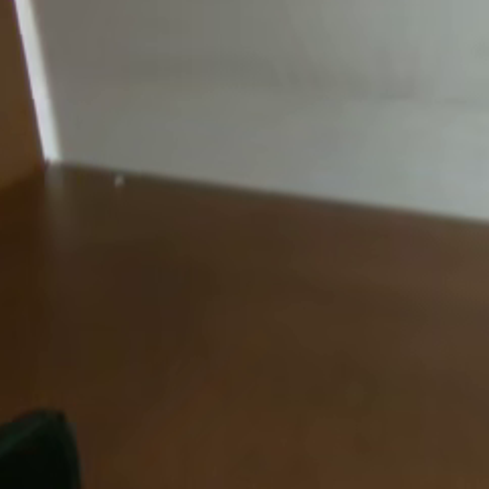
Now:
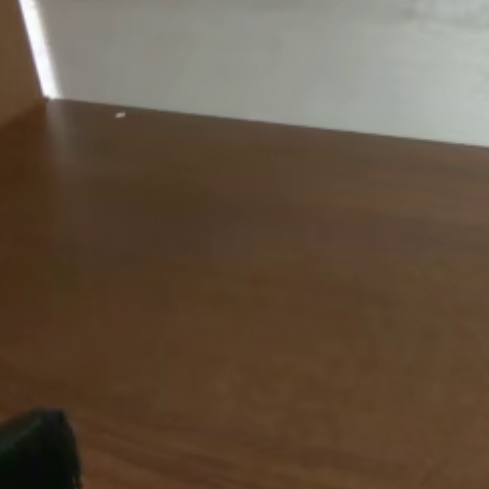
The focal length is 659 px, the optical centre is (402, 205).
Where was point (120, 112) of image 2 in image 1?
[119, 177]
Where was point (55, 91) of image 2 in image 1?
[57, 154]
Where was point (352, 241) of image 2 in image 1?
[344, 315]
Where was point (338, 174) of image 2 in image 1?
[332, 247]
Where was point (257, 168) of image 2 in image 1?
[253, 239]
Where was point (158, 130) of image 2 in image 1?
[156, 197]
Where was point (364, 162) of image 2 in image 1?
[357, 235]
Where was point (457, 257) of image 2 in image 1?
[447, 334]
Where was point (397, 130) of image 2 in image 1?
[389, 202]
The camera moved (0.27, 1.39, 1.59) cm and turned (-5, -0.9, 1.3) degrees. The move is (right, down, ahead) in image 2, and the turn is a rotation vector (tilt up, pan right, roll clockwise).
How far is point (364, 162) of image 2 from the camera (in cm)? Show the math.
In image 1: (357, 235)
Lens distortion: small
With the camera's turn undone = (357, 235) rotated by (5, 0.9, -1.3) degrees = (367, 178)
Shift in y = 178 - 162 = 16 px
Pixels from centre = 178 - 205 = -27 px
Depth = (focal length * move down - pixels from centre * move ahead) / shift = (659 * 1.39 - (-27) * 1.59) / 16 = (916.01 - (-42.93)) / 16 = 958.94 / 16 = 59.9 cm
